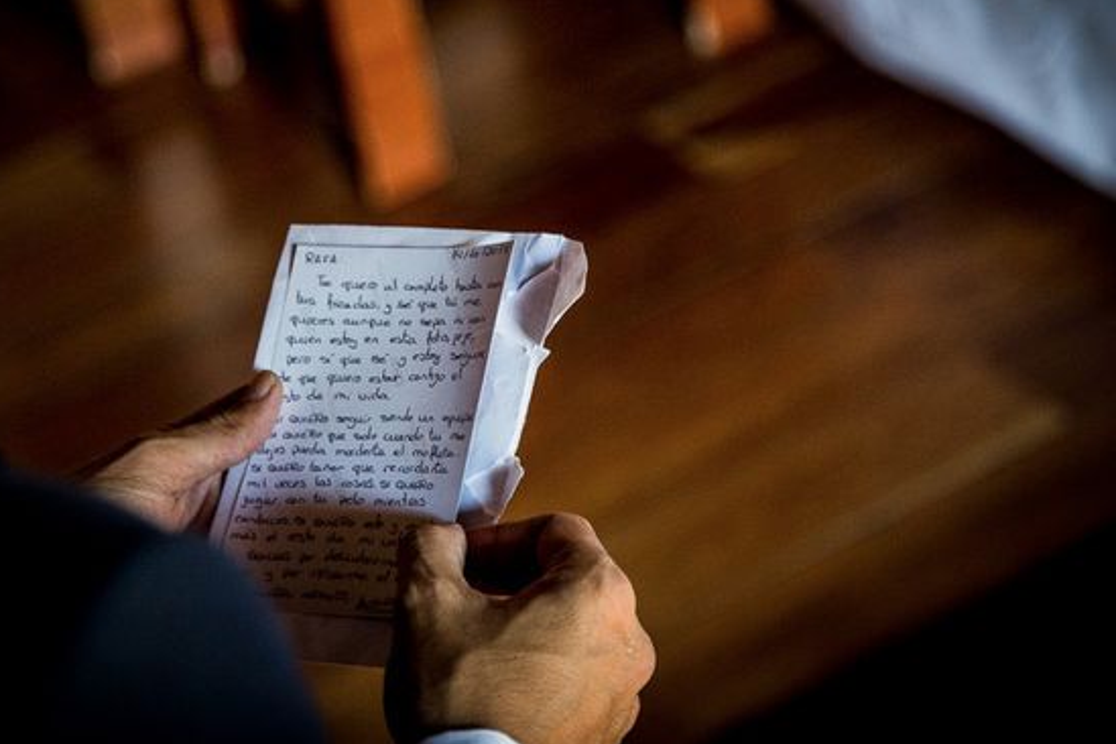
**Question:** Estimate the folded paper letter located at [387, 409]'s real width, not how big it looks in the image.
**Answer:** ~10.8 cm

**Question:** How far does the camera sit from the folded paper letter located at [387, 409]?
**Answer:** ~89.6 cm

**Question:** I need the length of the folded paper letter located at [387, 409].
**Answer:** ~16.0 cm

